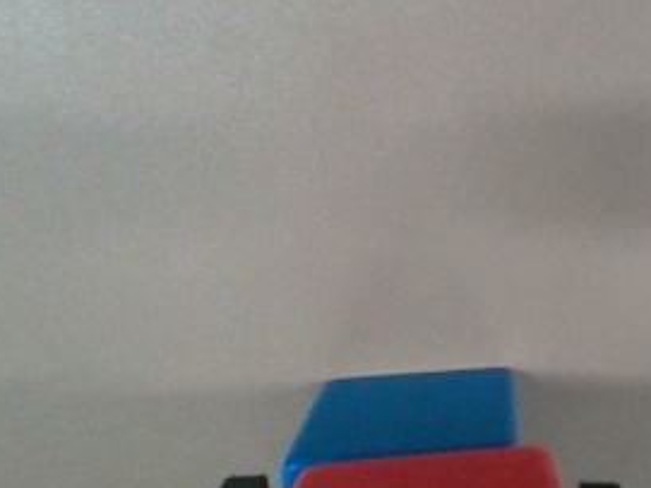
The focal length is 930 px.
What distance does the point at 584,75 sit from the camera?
0.216m

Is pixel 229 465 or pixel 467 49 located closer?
pixel 467 49

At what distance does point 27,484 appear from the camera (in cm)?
26.5

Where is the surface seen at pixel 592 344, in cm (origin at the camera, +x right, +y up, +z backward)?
(6.7, -2.6, -23.0)

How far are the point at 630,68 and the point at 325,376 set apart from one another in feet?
0.358

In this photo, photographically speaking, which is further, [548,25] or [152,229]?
[152,229]

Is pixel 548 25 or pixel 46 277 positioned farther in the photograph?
pixel 46 277

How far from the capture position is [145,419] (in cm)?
25.5

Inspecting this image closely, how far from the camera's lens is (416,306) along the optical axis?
236 mm

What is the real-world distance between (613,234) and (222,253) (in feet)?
0.322

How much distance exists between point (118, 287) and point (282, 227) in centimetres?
4.5

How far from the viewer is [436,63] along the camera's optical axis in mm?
222

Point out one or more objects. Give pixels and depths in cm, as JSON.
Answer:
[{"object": "blue cube", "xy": [399, 409], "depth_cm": 21.7}]

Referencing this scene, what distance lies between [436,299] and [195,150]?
70 millimetres

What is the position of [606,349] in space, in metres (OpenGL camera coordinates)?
(0.071, -0.027, -0.229)

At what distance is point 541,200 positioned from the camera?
22.4cm

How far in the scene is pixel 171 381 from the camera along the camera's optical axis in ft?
0.826

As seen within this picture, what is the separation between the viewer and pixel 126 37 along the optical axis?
0.235 meters
